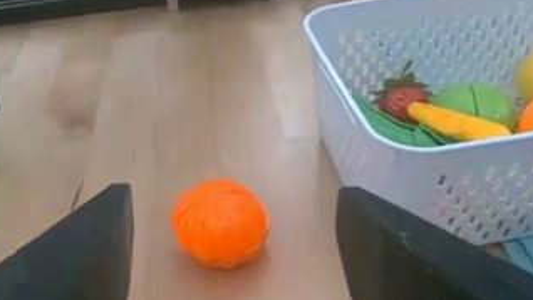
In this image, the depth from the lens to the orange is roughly 28.9cm.
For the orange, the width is 5.4cm.
